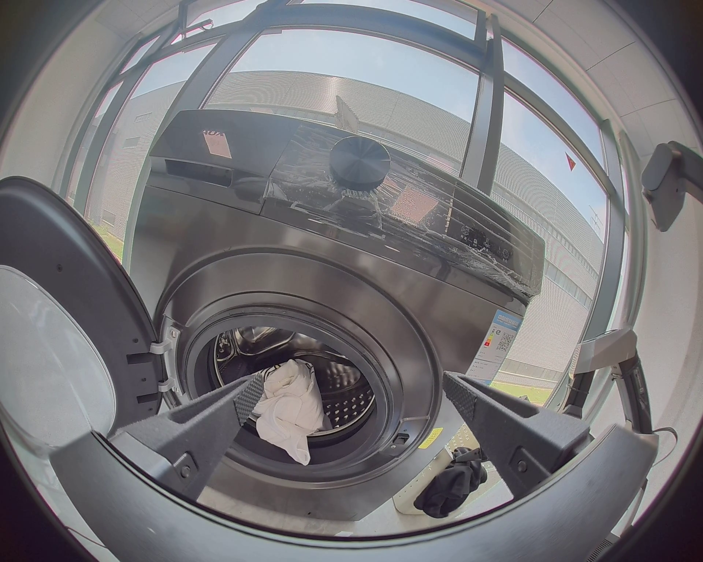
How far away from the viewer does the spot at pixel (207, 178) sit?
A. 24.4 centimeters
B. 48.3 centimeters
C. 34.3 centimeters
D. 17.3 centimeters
D.
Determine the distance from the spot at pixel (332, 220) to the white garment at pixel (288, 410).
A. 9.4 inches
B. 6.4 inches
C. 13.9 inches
C.
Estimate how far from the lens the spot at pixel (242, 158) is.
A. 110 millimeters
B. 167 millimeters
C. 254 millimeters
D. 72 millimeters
B.
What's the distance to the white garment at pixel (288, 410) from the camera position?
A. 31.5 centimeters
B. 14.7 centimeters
A.
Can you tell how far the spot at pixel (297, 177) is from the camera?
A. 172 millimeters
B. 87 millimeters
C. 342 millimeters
A.
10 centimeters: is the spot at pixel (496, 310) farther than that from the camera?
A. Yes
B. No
A.
